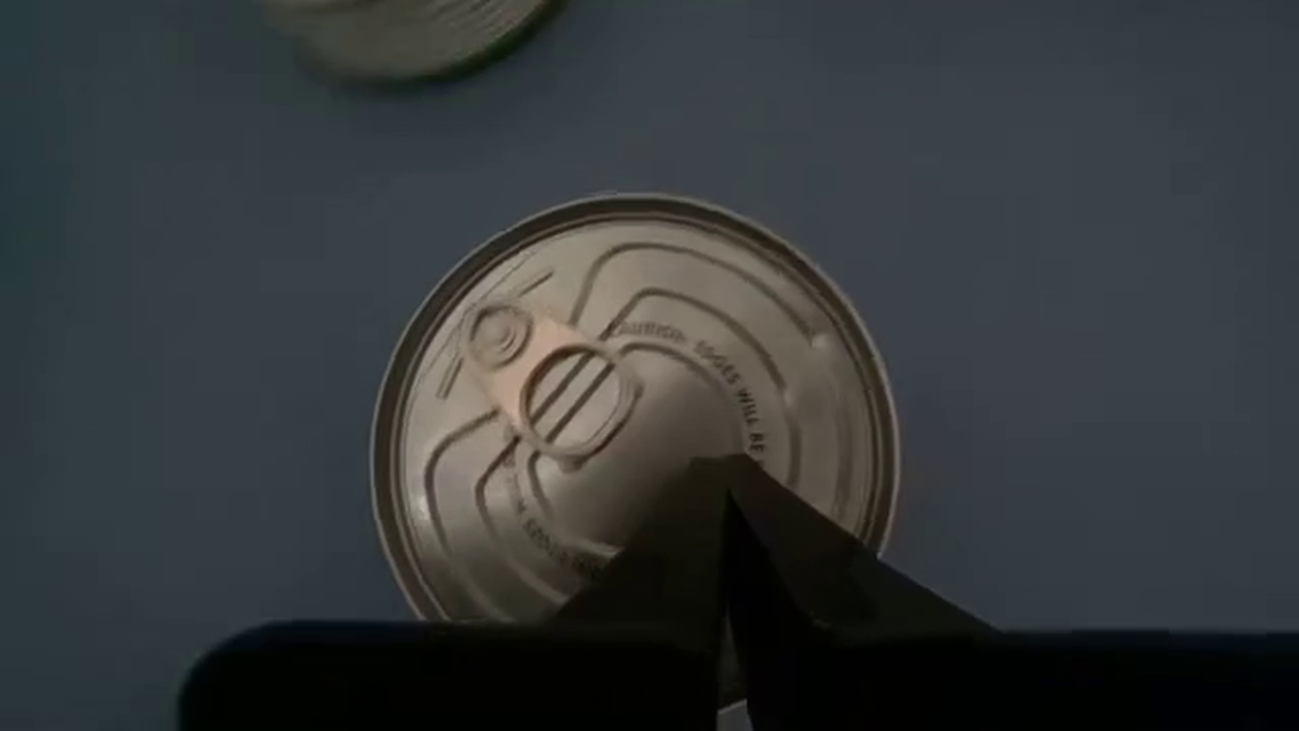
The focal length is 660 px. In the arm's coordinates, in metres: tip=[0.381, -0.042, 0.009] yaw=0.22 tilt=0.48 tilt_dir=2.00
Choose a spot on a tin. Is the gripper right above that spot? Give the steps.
Tin: at (634, 407)
Spot straight below the gripper: (720, 476)
Gap right in the picture ≈ -0.015 m
Gap up in the picture ≈ 0.012 m
Picture right, in the arm's axes = (cos(yaw), sin(yaw)) = (cos(0.22), sin(0.22)) = (0.976, 0.218)
Picture up, in the arm's axes = (-sin(yaw), cos(yaw)) = (-0.218, 0.976)
Move = gap right × picture right + gap up × picture up = -0.015 × (0.976, 0.218) + 0.012 × (-0.218, 0.976) = (-0.017, 0.008) m
New position = tip + move = (0.381, -0.042) + (-0.017, 0.008) = (0.364, -0.034) m
Distance to move = √((-0.017)² + 0.008²) = 0.019 m
Lined up (within 0.02 m)? 0.019 < 0.02, so yes
